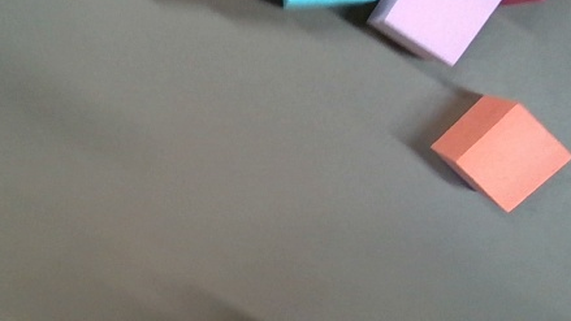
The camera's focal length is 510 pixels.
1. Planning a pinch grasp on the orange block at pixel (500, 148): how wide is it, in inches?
around 3.2 inches
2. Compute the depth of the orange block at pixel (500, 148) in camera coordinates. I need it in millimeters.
around 375 millimeters
